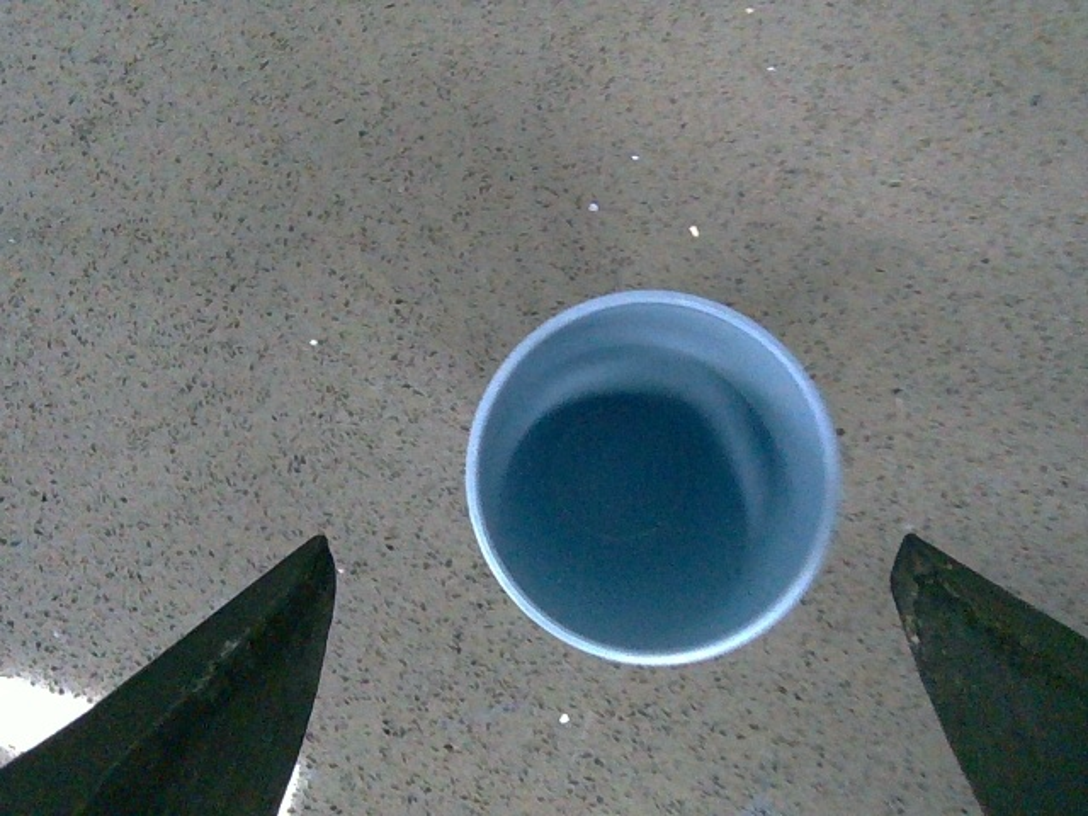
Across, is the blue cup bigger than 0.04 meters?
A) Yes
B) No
A)
